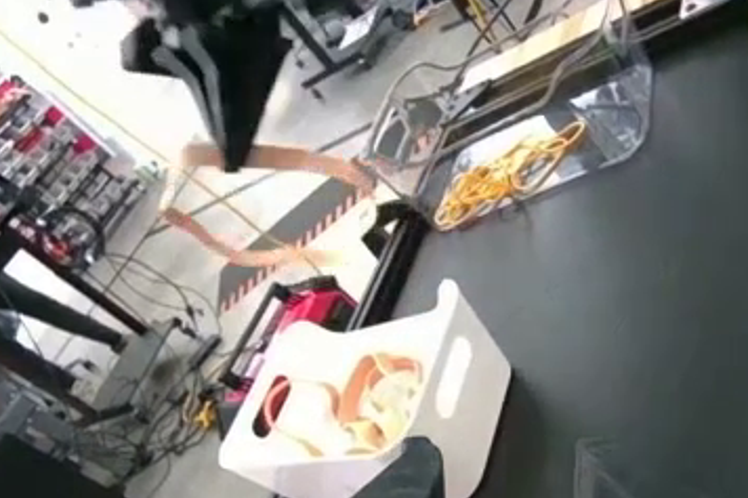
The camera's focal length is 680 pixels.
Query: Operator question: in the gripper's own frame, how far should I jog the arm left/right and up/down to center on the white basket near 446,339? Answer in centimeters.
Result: left by 1.3 / down by 8.5
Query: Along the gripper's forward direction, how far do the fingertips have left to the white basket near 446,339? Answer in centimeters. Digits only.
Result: 30.8
